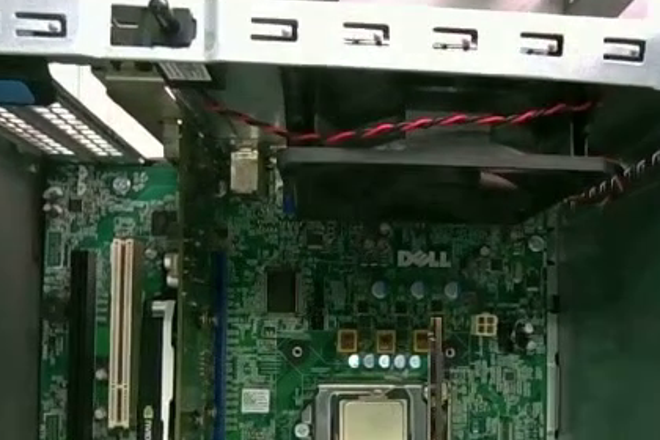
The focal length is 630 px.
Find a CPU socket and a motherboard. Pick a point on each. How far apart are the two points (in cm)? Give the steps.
CPU socket: at (368, 426), depth ≈ 30.1 cm
Motherboard: at (236, 418), depth ≈ 30.0 cm
Offset in the image plane ≈ 6.4 cm
Depth offset = 30.1 − 30.0 = 0.1 cm
Total distance = √(offset in the image plane² + depth offset²) = √(6.4² + 0.1²) = 6.4 cm
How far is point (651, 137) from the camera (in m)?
0.23
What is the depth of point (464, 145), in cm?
16.7
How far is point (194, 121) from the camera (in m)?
0.24
